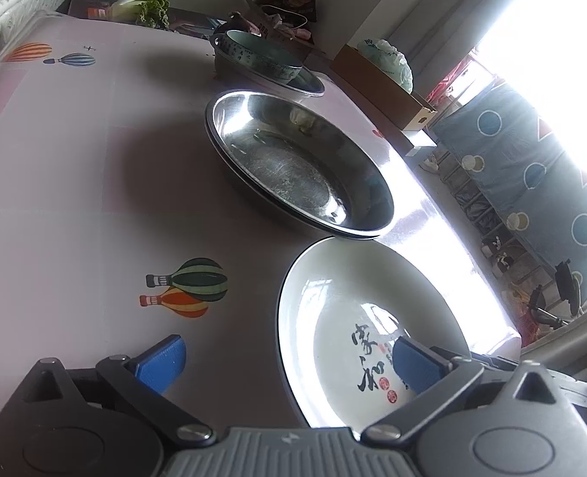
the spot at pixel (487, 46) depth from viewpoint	78.3 inches.
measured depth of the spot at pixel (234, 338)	6.9 inches.
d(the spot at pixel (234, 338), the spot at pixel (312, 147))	9.8 inches.
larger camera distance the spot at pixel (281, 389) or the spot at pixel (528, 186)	The spot at pixel (528, 186).
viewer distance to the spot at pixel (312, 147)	14.0 inches.
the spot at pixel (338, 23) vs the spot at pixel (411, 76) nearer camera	The spot at pixel (411, 76).
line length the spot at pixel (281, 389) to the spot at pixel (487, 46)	118.5 inches.
